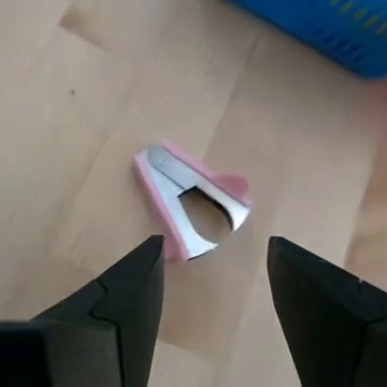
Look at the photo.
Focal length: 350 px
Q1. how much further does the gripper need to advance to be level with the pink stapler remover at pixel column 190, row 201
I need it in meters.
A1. around 0.064 m

